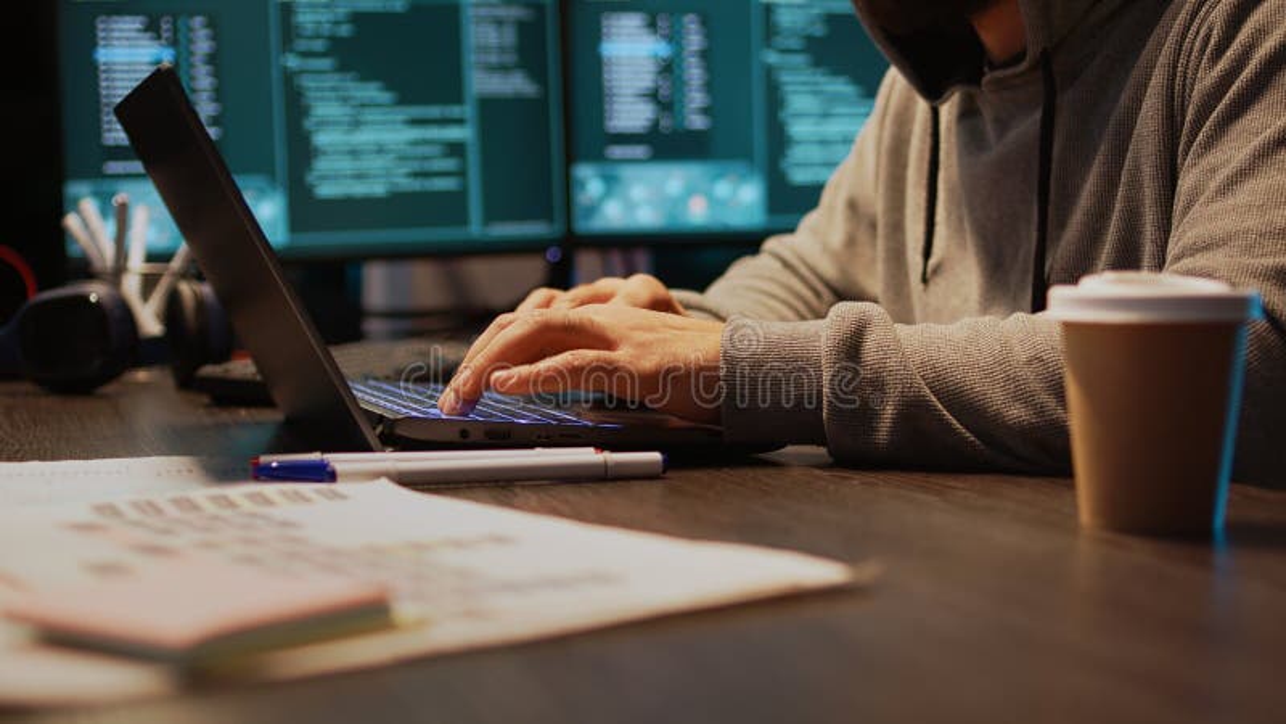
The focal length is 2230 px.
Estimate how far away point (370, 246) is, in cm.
187.9
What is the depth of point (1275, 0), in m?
1.116
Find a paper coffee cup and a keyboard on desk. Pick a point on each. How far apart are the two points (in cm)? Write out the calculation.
Paper coffee cup: pixel (1151, 398), depth ≈ 82.7 cm
Keyboard on desk: pixel (349, 364), depth ≈ 139.9 cm
Difference in the image plane ≈ 37.3 cm
Depth difference = 139.9 - 82.7 = 57.2 cm
Distance = √(difference in the image plane² + depth difference²) = √(37.3² + 57.2²) = 68.3 cm
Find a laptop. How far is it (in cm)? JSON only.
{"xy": [299, 337], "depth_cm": 108.0}
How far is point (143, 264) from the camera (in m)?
1.801
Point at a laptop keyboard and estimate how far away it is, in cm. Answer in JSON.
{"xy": [481, 412], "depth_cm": 111.2}
